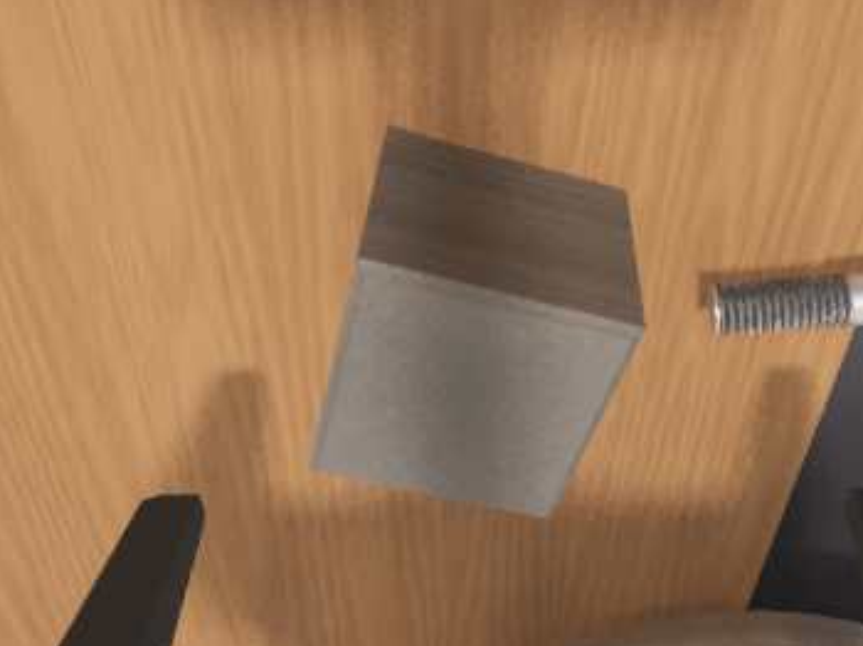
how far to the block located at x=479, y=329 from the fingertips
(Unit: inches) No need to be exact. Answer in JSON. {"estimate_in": 1}
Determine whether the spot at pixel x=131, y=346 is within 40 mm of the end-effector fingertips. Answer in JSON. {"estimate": false}
